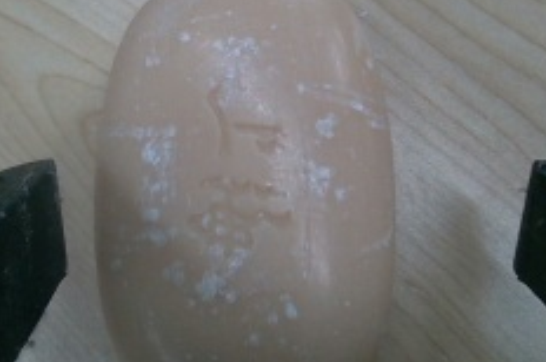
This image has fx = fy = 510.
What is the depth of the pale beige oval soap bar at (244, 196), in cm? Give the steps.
Physical span ≈ 5.4 cm
Endpoints: (97, 196), (391, 196)
Span in pixels = 391 − 97 = 294 px
Distance = focal length × physical span ÷ span in pixels = 510 × 5.4 ÷ 294 = 9.4 cm
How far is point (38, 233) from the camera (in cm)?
8.3
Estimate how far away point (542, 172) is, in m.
0.084
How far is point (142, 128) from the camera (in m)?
0.094
